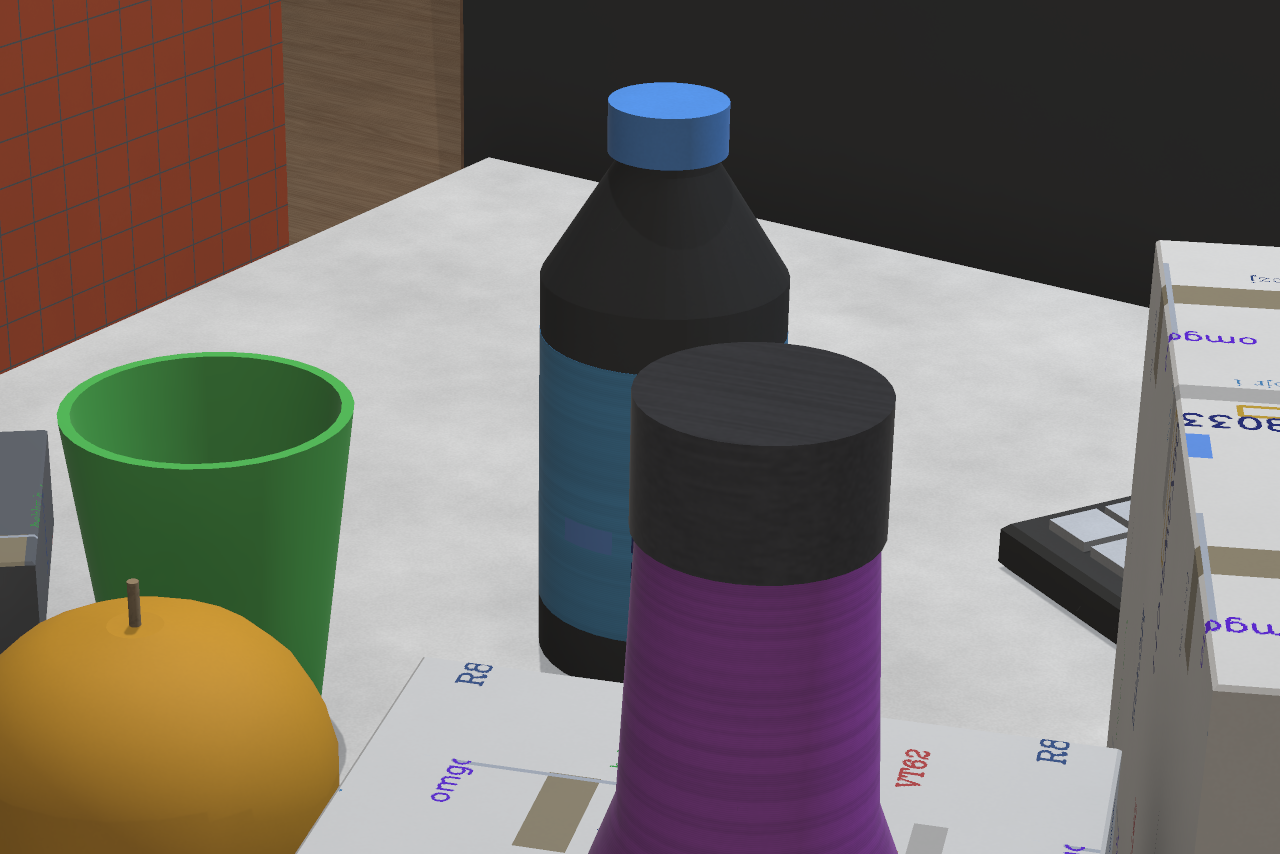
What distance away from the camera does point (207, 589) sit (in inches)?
26.23

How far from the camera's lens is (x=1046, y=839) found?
50.2 cm

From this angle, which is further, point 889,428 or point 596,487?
point 596,487

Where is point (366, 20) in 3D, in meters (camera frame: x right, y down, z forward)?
(-0.342, -0.509, 3.562)

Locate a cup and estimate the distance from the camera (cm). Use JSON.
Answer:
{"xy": [215, 512], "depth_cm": 65.6}

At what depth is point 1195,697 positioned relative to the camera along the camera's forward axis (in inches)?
18.36

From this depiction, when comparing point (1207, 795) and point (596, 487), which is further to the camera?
point (596, 487)

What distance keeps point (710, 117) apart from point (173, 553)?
0.541ft

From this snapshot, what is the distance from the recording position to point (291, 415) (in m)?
0.709

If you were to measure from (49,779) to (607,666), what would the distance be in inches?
7.56

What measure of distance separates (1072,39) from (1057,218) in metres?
0.064

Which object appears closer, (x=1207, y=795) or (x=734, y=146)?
(x=1207, y=795)

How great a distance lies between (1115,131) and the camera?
96.9 centimetres

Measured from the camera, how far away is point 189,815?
1.876 ft

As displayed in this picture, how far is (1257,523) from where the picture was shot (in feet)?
1.616

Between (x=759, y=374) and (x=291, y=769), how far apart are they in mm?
284

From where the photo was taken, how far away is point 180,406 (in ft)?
2.336

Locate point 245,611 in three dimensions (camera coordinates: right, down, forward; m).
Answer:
(-0.093, 0.044, 0.672)
